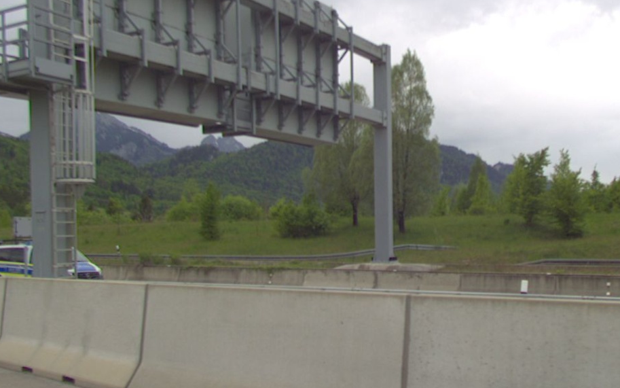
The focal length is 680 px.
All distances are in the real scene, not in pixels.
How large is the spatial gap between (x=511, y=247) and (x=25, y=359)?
44.0 m

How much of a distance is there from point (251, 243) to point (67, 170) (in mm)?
48054

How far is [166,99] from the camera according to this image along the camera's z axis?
60.6ft

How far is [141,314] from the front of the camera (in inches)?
291

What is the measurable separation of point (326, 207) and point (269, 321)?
57104 millimetres

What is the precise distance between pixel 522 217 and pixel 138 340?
5114 cm

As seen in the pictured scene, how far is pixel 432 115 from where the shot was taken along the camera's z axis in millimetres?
54439

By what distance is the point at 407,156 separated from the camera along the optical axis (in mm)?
53855

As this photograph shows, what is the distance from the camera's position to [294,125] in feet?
76.2

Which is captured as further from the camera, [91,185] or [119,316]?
[91,185]

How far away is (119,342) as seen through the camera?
7.65 meters

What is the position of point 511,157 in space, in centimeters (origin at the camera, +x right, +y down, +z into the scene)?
(1987, -354, 6558)

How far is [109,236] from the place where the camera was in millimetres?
76076

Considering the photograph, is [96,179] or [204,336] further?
[96,179]

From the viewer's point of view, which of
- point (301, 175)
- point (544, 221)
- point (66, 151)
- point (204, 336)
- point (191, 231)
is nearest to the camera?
point (204, 336)

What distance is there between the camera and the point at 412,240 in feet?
177

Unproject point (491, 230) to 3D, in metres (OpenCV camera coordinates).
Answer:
(15.43, 2.97, 56.04)

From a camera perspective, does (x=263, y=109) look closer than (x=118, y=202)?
Yes

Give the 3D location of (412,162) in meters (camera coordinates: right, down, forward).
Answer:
(8.78, -2.56, 57.47)

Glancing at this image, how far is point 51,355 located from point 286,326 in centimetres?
407

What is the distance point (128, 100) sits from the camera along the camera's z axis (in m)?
17.5

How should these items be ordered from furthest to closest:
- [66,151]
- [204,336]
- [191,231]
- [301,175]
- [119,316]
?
[191,231] > [301,175] > [66,151] > [119,316] > [204,336]

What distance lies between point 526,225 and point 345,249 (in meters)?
15.8
